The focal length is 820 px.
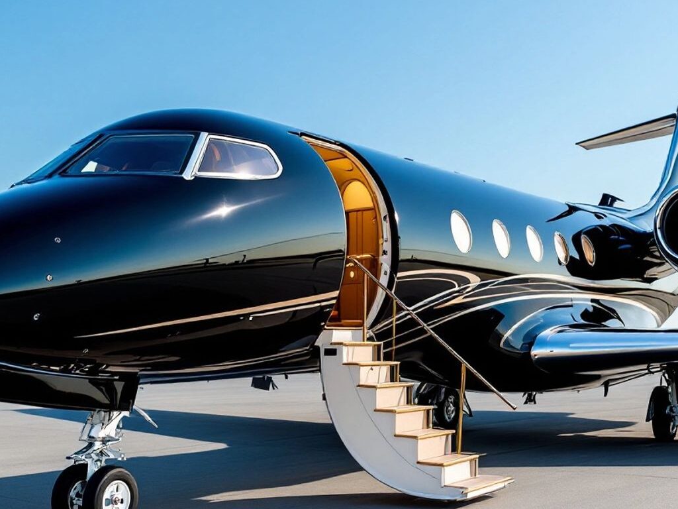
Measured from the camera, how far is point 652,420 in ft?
42.7

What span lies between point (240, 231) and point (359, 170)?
268 centimetres

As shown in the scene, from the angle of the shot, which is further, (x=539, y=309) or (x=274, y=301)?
(x=539, y=309)

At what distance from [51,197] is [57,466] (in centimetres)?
568

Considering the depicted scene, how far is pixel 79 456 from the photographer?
20.8 feet

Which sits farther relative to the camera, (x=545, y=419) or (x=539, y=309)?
(x=545, y=419)

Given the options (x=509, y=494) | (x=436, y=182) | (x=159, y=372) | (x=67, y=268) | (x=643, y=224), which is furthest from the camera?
(x=643, y=224)

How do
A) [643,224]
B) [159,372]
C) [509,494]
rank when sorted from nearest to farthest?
1. [159,372]
2. [509,494]
3. [643,224]

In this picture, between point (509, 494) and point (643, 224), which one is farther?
point (643, 224)

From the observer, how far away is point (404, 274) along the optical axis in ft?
28.8

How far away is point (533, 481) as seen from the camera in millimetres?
8841

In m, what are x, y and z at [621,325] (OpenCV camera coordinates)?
(4.75, 1.19, 13.87)

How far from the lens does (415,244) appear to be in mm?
8956

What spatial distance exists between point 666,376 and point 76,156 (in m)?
10.3

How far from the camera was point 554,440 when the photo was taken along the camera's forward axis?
13.4 m

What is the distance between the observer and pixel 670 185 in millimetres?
16939

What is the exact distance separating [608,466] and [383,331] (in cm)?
345

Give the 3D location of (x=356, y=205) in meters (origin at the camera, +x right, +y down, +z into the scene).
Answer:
(0.20, -0.56, 9.22)

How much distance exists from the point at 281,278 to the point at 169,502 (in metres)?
2.69

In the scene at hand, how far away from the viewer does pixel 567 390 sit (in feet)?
39.2

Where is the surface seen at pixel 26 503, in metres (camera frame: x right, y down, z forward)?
(-3.02, 2.40, 7.84)

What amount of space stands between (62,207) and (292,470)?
17.6ft

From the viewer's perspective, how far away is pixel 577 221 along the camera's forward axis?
13284mm
